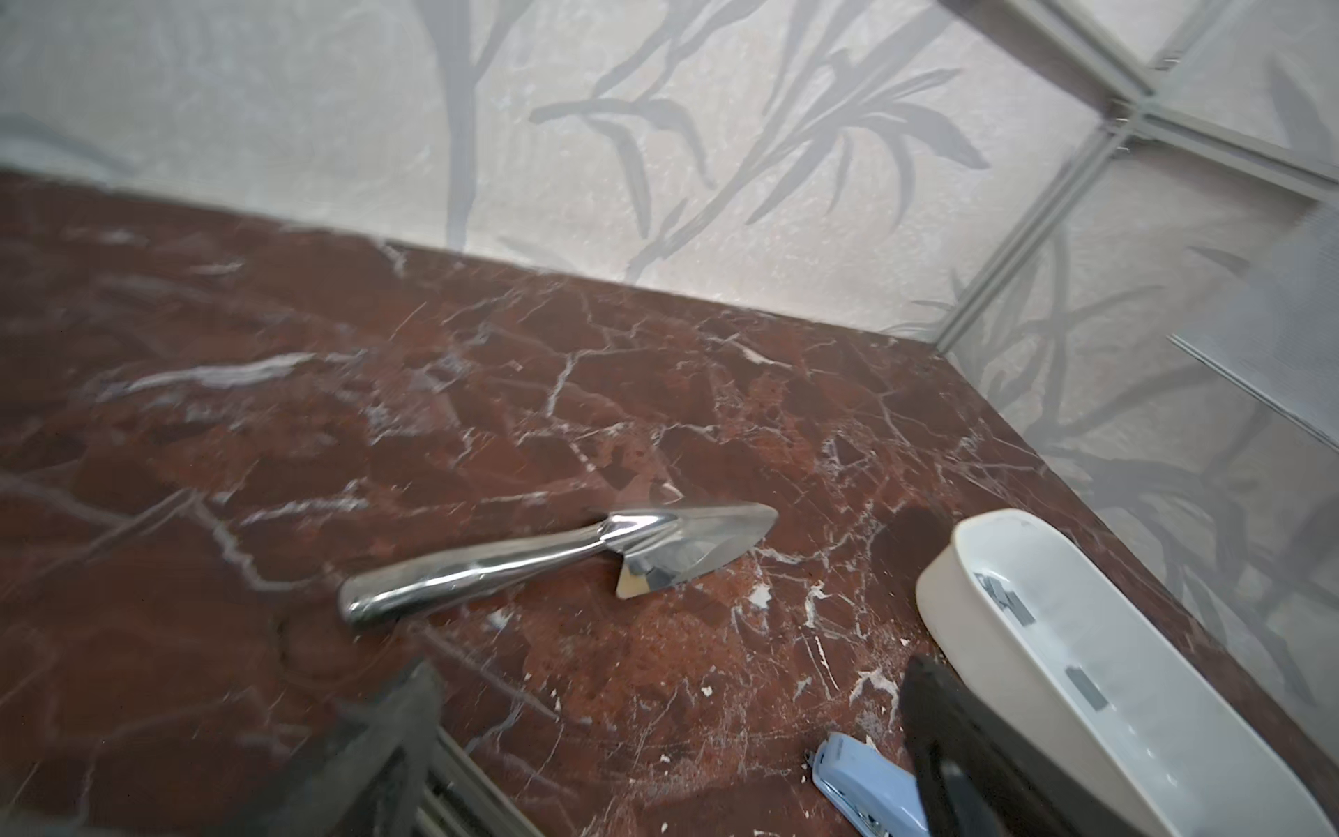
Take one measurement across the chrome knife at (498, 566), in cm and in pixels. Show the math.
Physical span ≈ 26.5 cm
Endpoints: (344, 582), (762, 539)
Span in the image = √((762 − 344)² + (582 − 539)²) = 420 px
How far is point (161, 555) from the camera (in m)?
0.221
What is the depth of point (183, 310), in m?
0.317
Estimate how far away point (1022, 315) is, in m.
0.764
